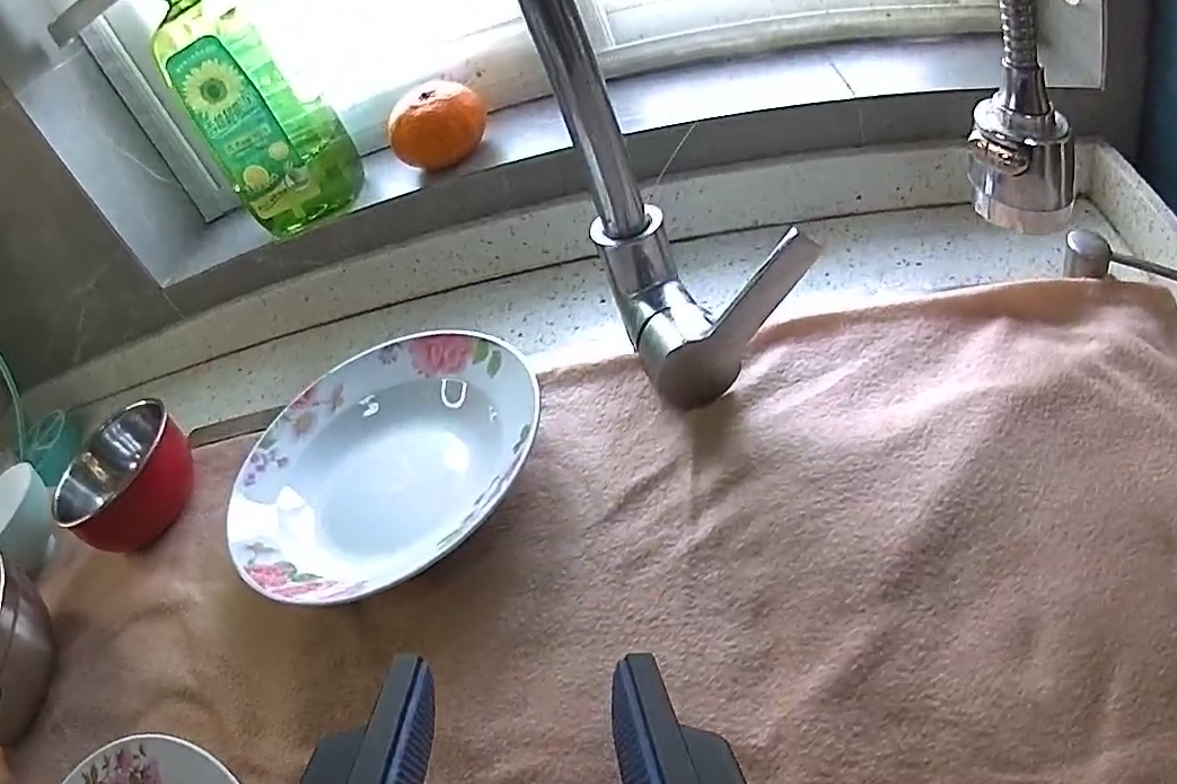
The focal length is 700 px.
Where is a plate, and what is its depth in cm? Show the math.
Position in the image: (388, 460)
Edges: (235, 564), (530, 368)
Apparent size = sqrt((530 - 235)^2 + (564 - 368)^2) = 354 px
Actual size: about 17.7 cm
Distance = focal length * actual size / apparent size = 700 * 17.7 / 354 = 35.0 cm
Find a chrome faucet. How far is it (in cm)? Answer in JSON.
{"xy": [1021, 150], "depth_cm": 19.6}
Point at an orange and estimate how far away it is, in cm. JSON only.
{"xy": [438, 120], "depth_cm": 43.4}
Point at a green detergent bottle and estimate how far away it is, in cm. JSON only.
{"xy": [288, 155], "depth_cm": 44.7}
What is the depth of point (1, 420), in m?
0.698
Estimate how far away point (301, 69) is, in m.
0.525
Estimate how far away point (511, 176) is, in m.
0.454
